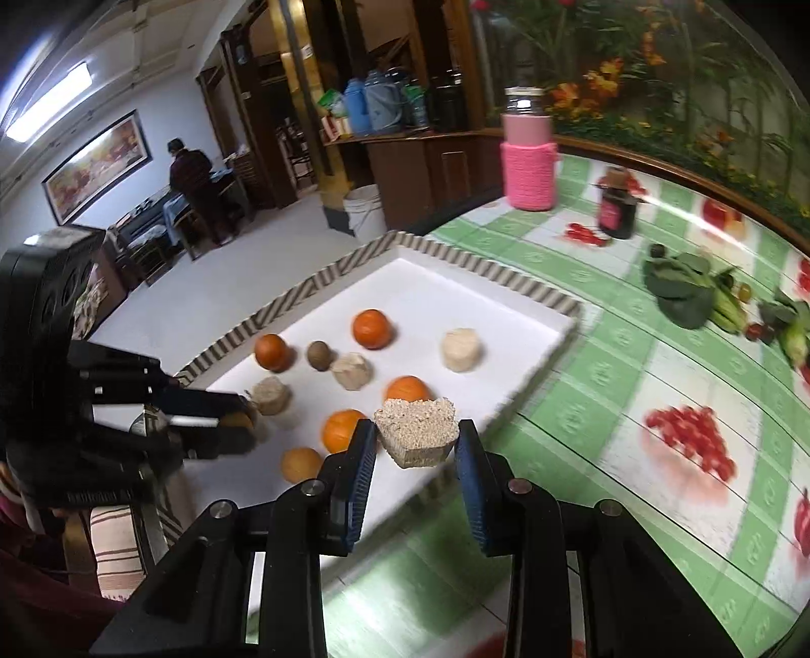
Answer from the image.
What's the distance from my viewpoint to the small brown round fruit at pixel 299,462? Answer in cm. 17.0 centimetres
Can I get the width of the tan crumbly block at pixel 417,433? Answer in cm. 2.9 centimetres
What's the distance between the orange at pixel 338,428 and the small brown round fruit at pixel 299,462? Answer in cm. 3.4 centimetres
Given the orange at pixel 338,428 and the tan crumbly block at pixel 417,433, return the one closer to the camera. the tan crumbly block
